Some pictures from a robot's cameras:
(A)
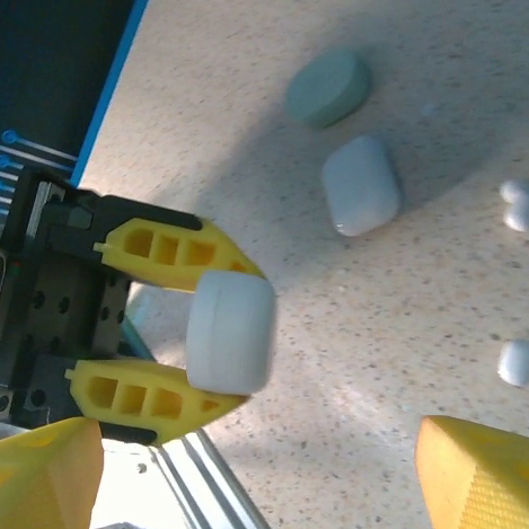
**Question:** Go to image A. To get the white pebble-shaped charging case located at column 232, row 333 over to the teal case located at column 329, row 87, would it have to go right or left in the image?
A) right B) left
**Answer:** A

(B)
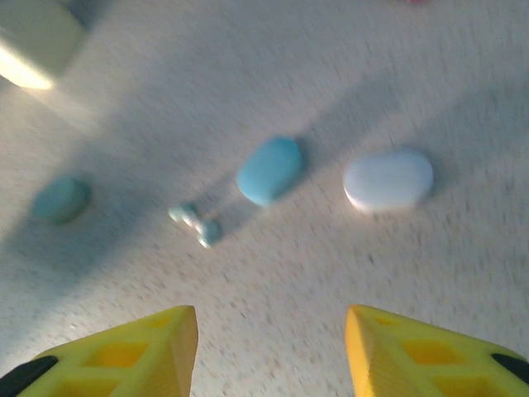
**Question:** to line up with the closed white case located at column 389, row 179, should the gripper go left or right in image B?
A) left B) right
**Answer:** B

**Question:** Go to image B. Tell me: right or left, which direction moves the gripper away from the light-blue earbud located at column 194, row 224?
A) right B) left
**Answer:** A

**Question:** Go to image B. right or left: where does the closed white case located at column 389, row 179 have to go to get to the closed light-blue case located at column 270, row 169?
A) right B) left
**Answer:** B

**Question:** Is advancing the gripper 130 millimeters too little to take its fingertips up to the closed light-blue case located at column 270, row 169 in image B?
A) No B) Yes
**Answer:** B

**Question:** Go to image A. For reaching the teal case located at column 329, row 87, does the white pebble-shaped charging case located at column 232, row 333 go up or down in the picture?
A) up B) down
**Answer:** A

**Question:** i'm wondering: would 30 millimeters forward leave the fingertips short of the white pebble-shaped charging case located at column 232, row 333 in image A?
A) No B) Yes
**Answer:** B

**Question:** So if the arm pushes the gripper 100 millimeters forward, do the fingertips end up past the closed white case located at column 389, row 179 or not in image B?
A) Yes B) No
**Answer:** B

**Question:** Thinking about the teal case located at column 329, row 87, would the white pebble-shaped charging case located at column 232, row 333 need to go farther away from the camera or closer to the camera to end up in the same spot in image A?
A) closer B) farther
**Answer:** B

